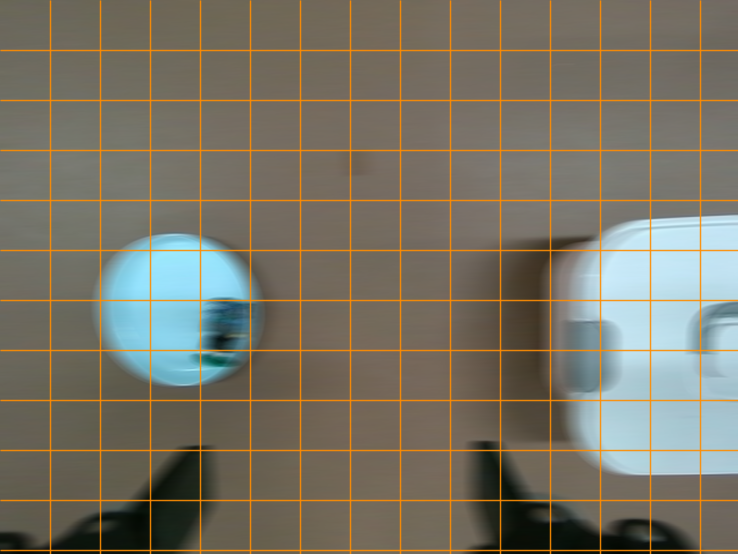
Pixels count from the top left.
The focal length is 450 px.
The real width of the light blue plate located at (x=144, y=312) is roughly 0.185 m.
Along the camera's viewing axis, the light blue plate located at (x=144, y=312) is 0.547 m out.
